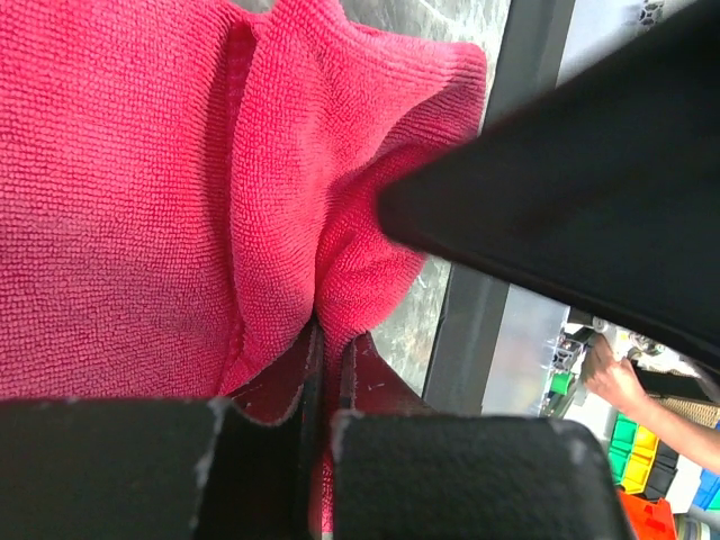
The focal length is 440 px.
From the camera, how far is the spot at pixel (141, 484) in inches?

1.2

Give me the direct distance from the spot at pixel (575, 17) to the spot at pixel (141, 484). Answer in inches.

16.9

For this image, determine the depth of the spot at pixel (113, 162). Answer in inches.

3.6

